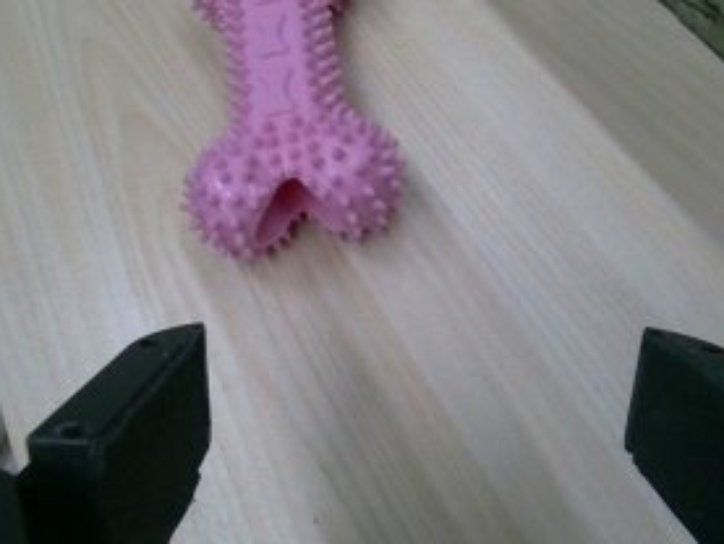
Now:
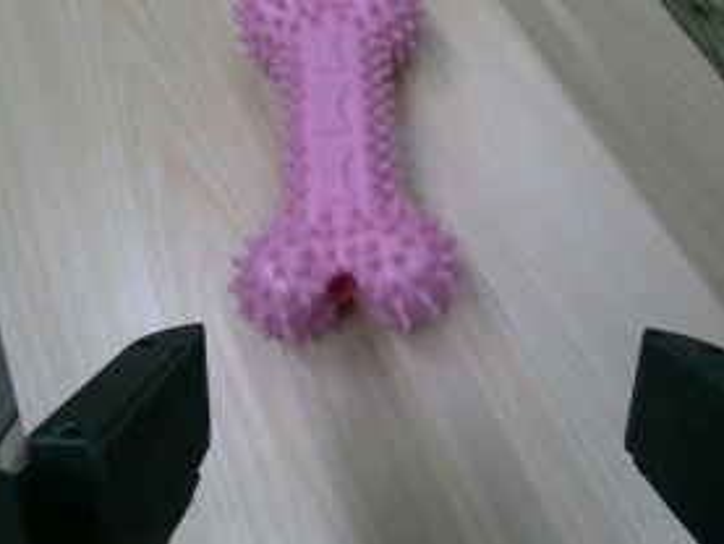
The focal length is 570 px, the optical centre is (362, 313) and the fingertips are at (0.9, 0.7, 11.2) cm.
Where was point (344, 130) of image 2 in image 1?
[284, 51]
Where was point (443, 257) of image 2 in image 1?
[383, 154]
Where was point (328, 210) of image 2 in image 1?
[271, 122]
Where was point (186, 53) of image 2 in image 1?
[138, 17]
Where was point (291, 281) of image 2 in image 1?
[238, 186]
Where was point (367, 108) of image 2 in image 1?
[305, 31]
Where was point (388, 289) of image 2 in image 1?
[331, 184]
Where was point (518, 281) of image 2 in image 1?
[466, 187]
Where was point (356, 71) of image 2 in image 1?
[294, 1]
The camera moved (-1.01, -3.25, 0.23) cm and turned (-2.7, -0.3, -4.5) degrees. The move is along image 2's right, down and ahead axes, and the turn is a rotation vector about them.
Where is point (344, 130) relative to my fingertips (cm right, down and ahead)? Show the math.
Same point in image 1: (284, 51)
Lens distortion: small
Without the rotation = (284, 51) rotated by (2.7, 0.3, 4.5) degrees = (308, 13)
Disparity in y = 13 - 130 = -117 px
Pixels from centre = 13 - 313 = -300 px
Depth = (focal length · move down - pixels from centre · move ahead) / disparity = (570 · (-3.25) - (-300) · 0.23) / (-117) = (-1852.5 - (-69)) / (-117) = -1783.5 / (-117) = 15.2 cm
Right of the camera = (x - centre x) · depth / focal length = (344 - 362) · 15.2 / 570 = -0.5 cm
Down from the camera = (y - centre y) · depth / focal length = (130 - 313) · 15.2 / 570 = -4.9 cm
Offset = (right, down, depth) - fingertips = (-0.5, -4.9, 15.2) - (0.9, 0.7, 11.2) = (-1.4, -5.6, 4.0) cm
If I closed now, would that point be between the fingertips? no
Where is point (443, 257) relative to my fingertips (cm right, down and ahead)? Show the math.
Same point in image 1: (383, 154)
Lens distortion: small
Without the rotation = (383, 154) rotated by (2.7, 0.3, 4.5) degrees = (400, 127)
Disparity in y = 127 - 257 = -130 px
Pixels from centre = 127 - 313 = -186 px
Depth = (focal length · move down - pixels from centre · move ahead) / disparity = (570 · (-3.25) - (-186) · 0.23) / (-130) = (-1852.5 - (-42.78)) / (-130) = -1809.72 / (-130) = 13.9 cm
Right of the camera = (x - centre x) · depth / focal length = (443 - 362) · 13.9 / 570 = 2.0 cm
Down from the camera = (y - centre y) · depth / focal length = (257 - 313) · 13.9 / 570 = -1.4 cm
Offset = (right, down, depth) - fingertips = (2.0, -1.4, 13.9) - (0.9, 0.7, 11.2) = (1.1, -2.1, 2.7) cm
If I closed now, would that point be between the fingertips? no
